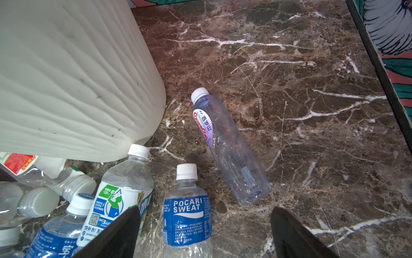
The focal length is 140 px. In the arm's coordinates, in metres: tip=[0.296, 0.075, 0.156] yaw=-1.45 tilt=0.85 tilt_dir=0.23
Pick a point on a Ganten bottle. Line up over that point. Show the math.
Ganten bottle: at (222, 145)
Where the gripper would land: (214, 203)
Error right in the image ≈ 0.017 m
Error up in the image ≈ 0.072 m
Image right, in the arm's axes = (cos(yaw), sin(yaw)) = (cos(-1.45), sin(-1.45)) = (0.121, -0.993)
Image up, in the arm's axes = (-sin(yaw), cos(yaw)) = (0.993, 0.121)
Move = error right * image right + error up * image up = 0.017 * (0.121, -0.993) + 0.072 * (0.993, 0.121) = (0.074, -0.008) m
Goal = tip + move = (0.296, 0.075) + (0.074, -0.008) = (0.370, 0.067) m
Length of the move = sqrt(0.074^2 + (-0.008)^2) = 0.074 m
Already lined up (within 0.02 m)? 0.074 >= 0.02, so no
